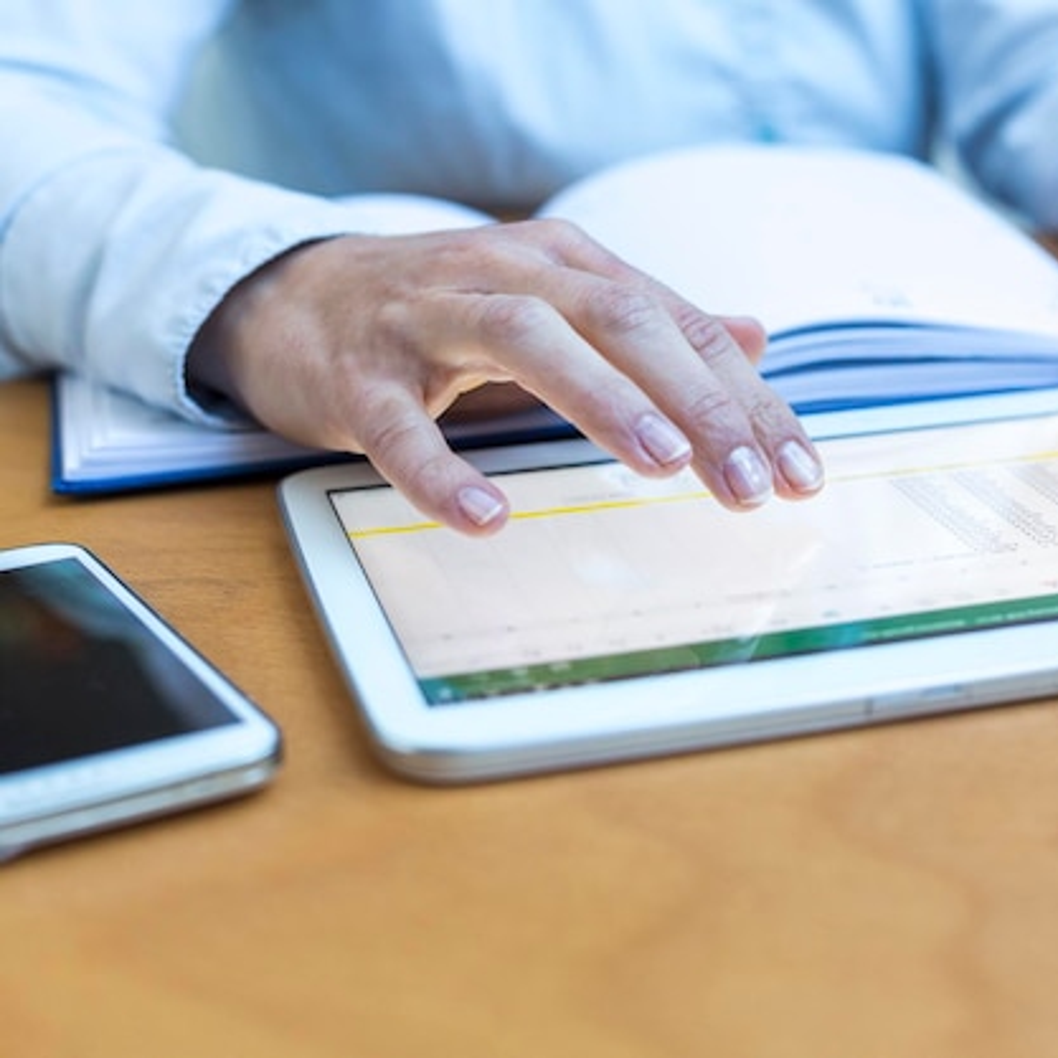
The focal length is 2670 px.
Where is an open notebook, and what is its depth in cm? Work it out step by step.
Position in the image: (744, 249)
Endpoints: (64, 422), (1038, 249)
Span in the image = sqrt((1038 - 64)**2 + (422 - 249)**2) = 989 px
Actual span ~ 25.1 cm
Distance = focal length * actual span / span in the image = 2670 * 25.1 / 989 = 67.8 cm
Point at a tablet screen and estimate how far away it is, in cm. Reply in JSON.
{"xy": [858, 546], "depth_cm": 54.9}
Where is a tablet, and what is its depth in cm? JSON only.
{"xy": [871, 577], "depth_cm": 53.3}
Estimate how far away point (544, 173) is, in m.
0.894
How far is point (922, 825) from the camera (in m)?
0.466
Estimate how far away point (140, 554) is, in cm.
56.8
